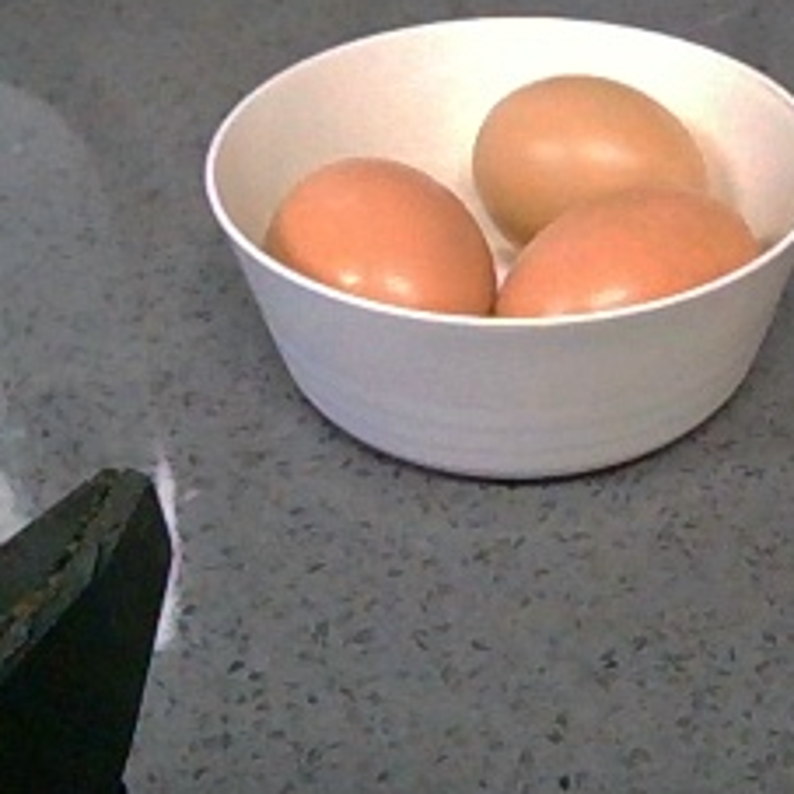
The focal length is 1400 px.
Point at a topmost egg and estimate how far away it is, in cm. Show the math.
Pixel: (564, 141)
Edges: (473, 178), (678, 118)
Apparent span = √((678 - 473)² + (178 - 118)²) = 214 px
Actual span ≈ 4.6 cm
Depth = focal length × actual span / apparent span = 1400 × 4.6 / 214 = 30.1 cm
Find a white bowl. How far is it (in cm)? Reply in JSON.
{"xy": [477, 397], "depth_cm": 23.3}
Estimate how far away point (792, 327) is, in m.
0.300
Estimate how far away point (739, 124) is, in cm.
29.9
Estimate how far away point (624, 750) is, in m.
0.206
